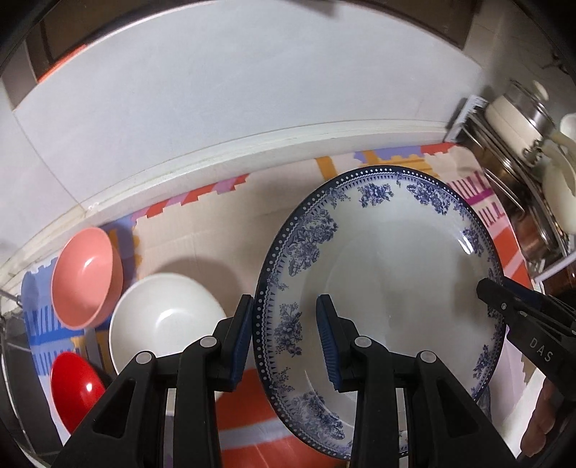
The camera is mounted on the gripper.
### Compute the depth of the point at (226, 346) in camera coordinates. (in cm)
7.6 cm

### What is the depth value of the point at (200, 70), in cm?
15.6 cm

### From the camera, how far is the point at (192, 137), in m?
0.225 m

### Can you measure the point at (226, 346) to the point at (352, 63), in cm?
30.9 cm

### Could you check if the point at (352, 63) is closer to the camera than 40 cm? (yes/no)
Yes

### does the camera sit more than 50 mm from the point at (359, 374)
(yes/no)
Yes

